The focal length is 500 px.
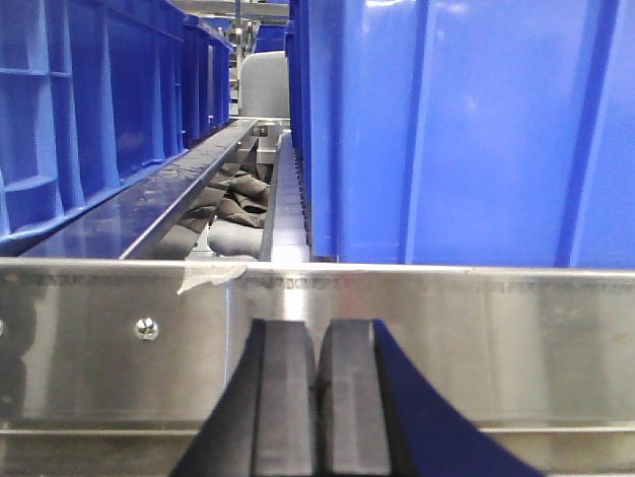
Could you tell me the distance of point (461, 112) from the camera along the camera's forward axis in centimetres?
21.2

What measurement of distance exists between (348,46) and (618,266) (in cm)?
15.1

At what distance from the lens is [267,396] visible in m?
0.086

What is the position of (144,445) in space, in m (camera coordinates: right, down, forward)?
(-0.071, 0.085, 0.216)

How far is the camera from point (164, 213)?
1.066 feet

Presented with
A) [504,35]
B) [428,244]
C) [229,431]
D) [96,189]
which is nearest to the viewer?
[229,431]

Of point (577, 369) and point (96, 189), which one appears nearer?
point (577, 369)

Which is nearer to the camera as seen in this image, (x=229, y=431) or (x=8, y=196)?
(x=229, y=431)

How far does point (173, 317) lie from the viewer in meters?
0.206

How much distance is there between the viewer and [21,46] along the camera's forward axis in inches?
9.30

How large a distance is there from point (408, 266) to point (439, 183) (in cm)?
3.8

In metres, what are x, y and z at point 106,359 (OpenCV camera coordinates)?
(-0.084, 0.048, 0.207)

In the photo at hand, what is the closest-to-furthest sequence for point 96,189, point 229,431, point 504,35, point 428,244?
point 229,431 → point 504,35 → point 428,244 → point 96,189

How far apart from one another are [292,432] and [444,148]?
16.3 cm

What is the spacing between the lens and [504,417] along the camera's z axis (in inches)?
8.68

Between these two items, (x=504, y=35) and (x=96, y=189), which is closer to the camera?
(x=504, y=35)

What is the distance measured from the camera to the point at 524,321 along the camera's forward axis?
0.217 meters

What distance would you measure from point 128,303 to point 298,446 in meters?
0.148

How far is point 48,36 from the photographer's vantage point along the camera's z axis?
0.250 metres

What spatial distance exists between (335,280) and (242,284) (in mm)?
39

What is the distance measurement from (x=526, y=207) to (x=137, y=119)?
0.328 meters

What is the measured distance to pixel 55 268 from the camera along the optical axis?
0.675ft

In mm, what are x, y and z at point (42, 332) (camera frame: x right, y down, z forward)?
(-108, 37, 205)
